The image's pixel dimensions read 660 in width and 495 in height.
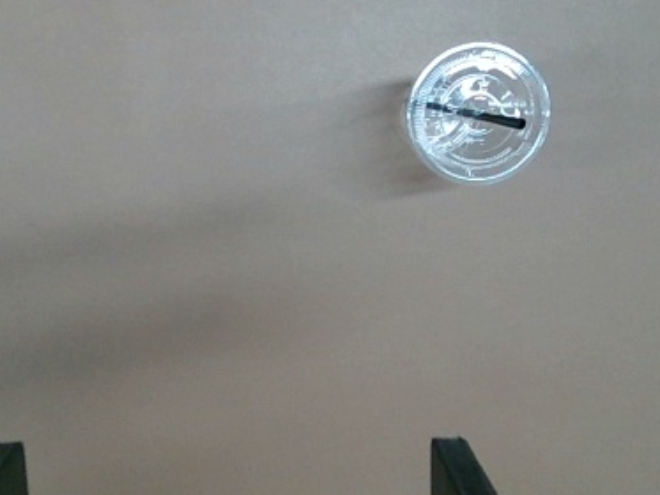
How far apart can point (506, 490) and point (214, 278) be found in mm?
351

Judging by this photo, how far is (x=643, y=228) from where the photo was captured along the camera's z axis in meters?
0.645

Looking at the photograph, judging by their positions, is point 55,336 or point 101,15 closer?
point 101,15

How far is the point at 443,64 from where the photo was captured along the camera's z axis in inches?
18.83

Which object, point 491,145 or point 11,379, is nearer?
point 491,145

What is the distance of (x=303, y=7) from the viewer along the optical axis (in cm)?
58.8

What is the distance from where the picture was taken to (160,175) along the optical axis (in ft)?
2.008

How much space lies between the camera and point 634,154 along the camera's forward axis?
0.631 metres

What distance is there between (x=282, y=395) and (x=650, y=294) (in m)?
0.355

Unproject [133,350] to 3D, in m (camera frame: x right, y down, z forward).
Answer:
(-0.187, 0.098, 0.646)

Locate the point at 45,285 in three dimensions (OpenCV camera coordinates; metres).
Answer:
(-0.268, 0.036, 0.628)

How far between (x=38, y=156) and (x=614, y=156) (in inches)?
20.56

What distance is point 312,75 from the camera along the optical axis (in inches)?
23.65

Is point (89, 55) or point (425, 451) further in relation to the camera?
point (425, 451)

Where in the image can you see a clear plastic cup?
(476, 114)

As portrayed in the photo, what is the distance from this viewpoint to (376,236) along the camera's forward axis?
0.634m

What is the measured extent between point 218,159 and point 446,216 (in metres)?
0.214

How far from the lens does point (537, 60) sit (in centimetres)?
60.9
